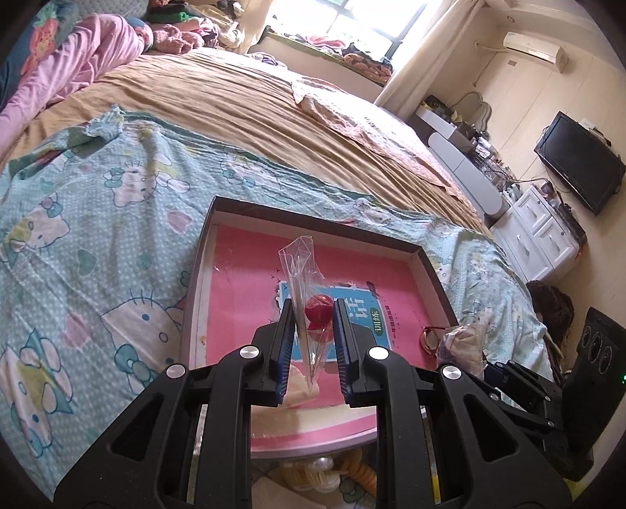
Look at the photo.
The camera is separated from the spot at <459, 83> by 192.7 centimeters.
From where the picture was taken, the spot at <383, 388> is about 6.1 centimeters away.
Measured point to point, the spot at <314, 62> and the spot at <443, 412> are 284.1 centimeters apart.
